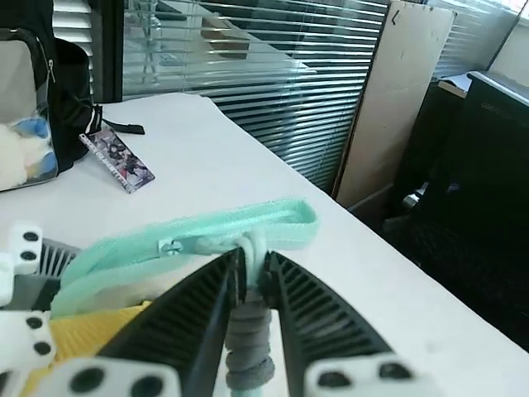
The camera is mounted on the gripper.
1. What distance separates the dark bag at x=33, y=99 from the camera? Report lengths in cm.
around 40 cm
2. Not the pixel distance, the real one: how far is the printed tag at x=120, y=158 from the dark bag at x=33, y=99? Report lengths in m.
around 0.12 m
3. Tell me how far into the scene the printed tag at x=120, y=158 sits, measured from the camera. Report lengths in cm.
around 49 cm
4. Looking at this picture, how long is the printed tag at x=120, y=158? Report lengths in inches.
around 4 in
